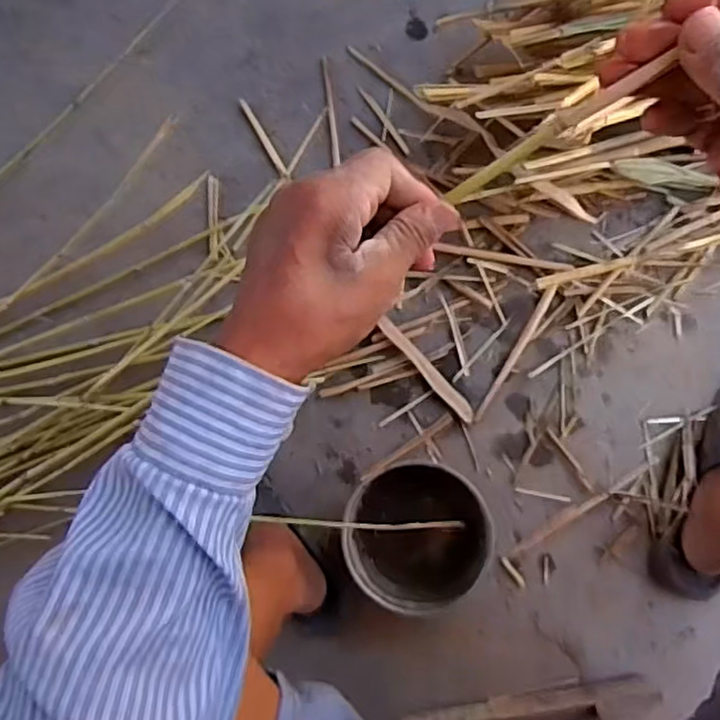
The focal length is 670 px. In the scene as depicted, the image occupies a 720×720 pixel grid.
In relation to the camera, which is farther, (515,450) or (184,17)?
(184,17)

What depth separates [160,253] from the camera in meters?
0.879

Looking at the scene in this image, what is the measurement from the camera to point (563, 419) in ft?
2.592

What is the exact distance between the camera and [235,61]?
2.915ft

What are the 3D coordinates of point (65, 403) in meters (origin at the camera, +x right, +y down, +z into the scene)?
(-0.342, 0.051, 0.782)

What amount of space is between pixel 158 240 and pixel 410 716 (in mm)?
655

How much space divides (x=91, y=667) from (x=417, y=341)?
0.583m

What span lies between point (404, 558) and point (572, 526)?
0.199 meters

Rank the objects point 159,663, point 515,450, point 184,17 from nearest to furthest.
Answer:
point 159,663, point 515,450, point 184,17

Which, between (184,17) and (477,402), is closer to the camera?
(477,402)

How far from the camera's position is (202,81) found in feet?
2.921

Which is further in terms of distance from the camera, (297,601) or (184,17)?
(184,17)

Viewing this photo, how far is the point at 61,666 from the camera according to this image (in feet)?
0.909

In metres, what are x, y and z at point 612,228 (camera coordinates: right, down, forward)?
(0.301, -0.157, 0.802)

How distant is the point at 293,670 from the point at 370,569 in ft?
0.481

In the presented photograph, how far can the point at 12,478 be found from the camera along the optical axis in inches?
33.85

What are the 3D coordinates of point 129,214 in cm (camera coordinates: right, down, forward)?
(-29.0, -18.4, 85.0)

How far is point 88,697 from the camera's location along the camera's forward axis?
274 millimetres

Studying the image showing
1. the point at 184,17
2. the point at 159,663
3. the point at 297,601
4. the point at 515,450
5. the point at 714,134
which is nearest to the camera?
the point at 159,663

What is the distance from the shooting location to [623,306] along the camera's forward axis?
790 millimetres

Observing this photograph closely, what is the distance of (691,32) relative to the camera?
0.900ft

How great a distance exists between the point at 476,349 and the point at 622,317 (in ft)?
0.569

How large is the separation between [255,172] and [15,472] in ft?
1.604
